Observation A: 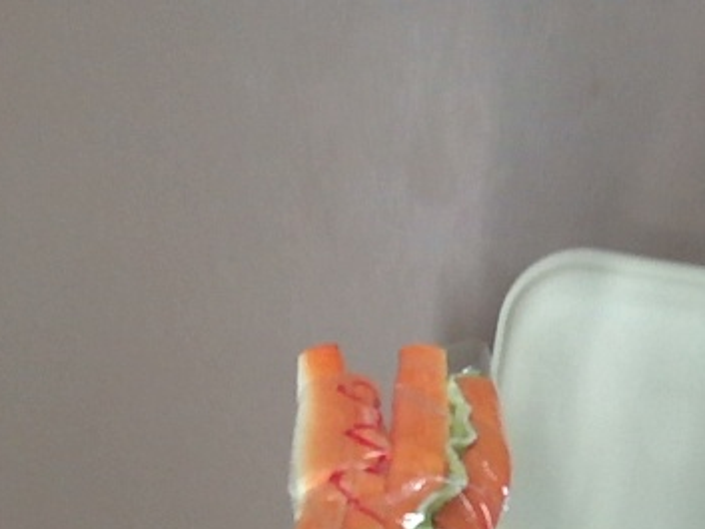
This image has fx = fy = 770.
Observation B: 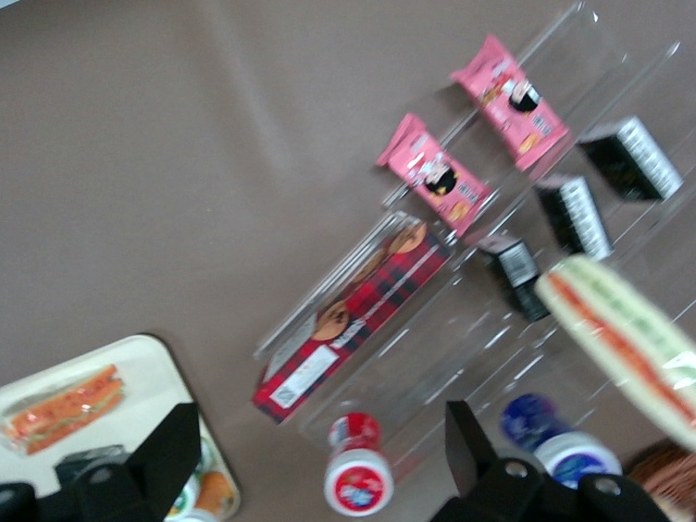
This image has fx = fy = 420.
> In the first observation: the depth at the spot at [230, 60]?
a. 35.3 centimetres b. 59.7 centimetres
a
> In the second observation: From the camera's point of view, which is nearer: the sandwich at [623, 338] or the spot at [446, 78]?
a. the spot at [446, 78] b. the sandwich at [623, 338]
b
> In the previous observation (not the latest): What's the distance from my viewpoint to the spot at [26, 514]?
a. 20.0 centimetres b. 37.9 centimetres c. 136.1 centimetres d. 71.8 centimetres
b
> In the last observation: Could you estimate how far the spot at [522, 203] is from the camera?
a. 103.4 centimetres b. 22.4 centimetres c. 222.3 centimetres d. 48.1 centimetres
d
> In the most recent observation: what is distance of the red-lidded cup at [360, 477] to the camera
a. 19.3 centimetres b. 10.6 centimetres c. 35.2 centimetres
c
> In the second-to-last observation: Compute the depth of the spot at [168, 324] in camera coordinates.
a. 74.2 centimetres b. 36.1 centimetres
b
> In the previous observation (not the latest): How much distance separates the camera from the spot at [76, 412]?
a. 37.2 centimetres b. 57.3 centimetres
a
